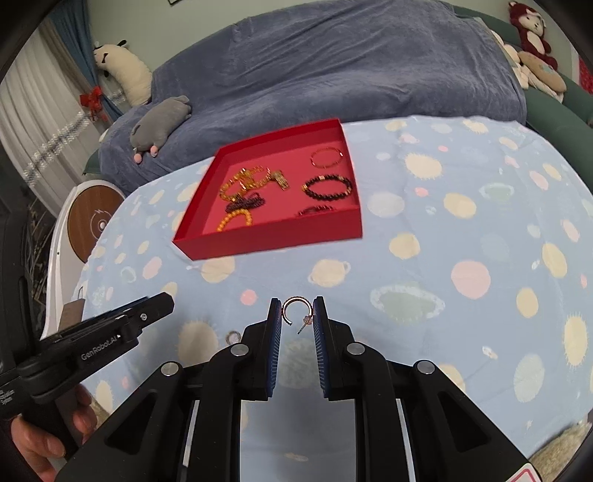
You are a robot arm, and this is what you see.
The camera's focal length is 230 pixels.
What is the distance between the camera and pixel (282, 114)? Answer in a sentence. I'd say 0.78 m.
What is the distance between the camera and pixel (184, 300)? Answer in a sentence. I'd say 0.27 m.
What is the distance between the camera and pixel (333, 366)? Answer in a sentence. I'd say 0.07 m.
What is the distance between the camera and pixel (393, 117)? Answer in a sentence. I'd say 0.71 m.
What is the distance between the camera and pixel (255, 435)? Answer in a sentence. I'd say 0.16 m.
